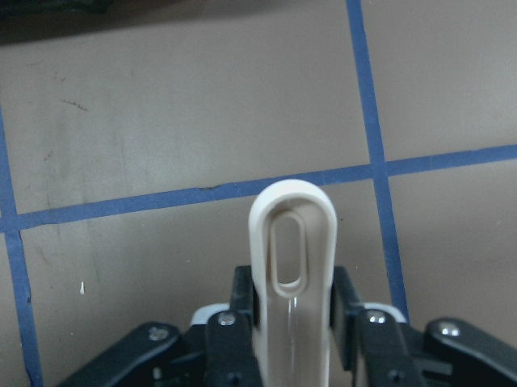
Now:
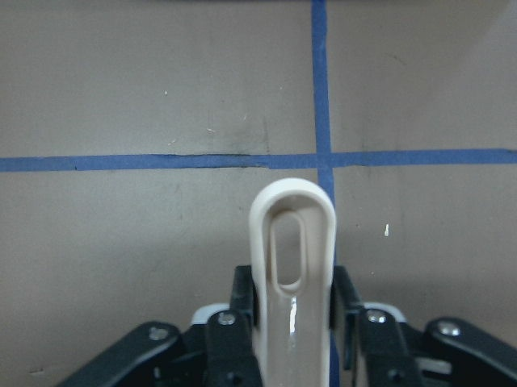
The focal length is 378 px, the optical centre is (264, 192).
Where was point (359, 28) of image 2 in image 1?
[34, 77]
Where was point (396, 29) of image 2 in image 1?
[72, 73]
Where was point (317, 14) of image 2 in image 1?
out of view
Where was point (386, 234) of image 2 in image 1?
[82, 292]
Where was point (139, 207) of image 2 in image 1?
out of view
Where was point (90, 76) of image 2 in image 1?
out of view
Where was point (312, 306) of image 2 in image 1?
moved
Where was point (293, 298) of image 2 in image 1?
moved
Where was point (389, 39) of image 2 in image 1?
[66, 85]
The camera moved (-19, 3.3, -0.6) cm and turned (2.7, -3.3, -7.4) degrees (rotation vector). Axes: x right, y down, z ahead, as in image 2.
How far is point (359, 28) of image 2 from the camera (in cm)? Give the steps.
In image 1: (34, 77)
Lens distortion: small
Without the rotation = (34, 77) rotated by (-2.7, 3.3, 7.4) degrees = (80, 74)
Disparity in x = 80 - 359 = -279 px
Pixels from centre = 80 - 264 = -184 px
Depth = (focal length * move right - pixels from centre * move ahead) / disparity = (378 * (-19) - (-184) * (-0.6)) / (-279) = (-7182 - 110.4) / (-279) = -7292.4 / (-279) = 26.1 cm
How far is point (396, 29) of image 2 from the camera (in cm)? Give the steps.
In image 1: (72, 73)
Lens distortion: small
Without the rotation = (72, 73) rotated by (-2.7, 3.3, 7.4) degrees = (116, 74)
Disparity in x = 116 - 396 = -280 px
Pixels from centre = 116 - 264 = -148 px
Depth = (focal length * move right - pixels from centre * move ahead) / disparity = (378 * (-19) - (-148) * (-0.6)) / (-280) = (-7182 - 88.8) / (-280) = -7270.8 / (-280) = 26.0 cm
